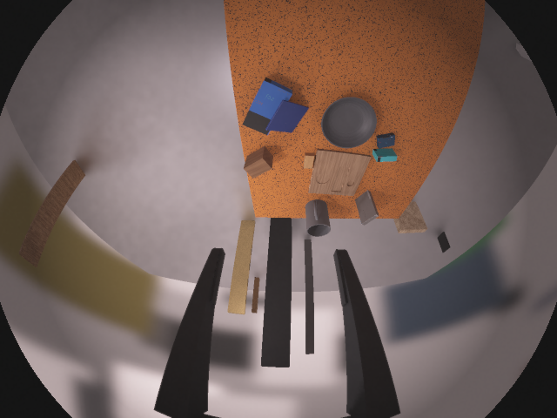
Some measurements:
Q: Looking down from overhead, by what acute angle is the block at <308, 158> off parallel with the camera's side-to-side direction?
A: About 90 deg
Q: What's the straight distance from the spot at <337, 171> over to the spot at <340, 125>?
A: About 15cm
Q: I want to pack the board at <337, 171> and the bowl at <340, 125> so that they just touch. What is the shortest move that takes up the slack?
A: About 4cm
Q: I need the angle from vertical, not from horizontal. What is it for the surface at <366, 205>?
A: About 0 deg
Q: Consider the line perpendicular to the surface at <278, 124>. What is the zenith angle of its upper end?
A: About 35 deg
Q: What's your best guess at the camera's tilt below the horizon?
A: About 38 deg
